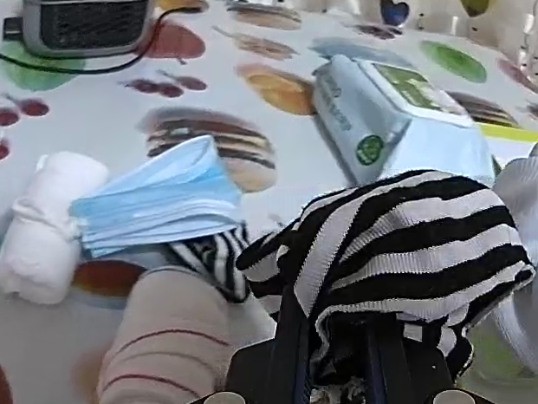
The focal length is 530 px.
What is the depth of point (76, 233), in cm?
24.6
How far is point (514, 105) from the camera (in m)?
0.60
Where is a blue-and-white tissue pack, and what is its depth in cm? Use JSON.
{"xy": [386, 118], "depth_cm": 36.7}
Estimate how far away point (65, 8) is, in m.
0.38
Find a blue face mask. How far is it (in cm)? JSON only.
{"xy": [180, 196], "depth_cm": 24.5}
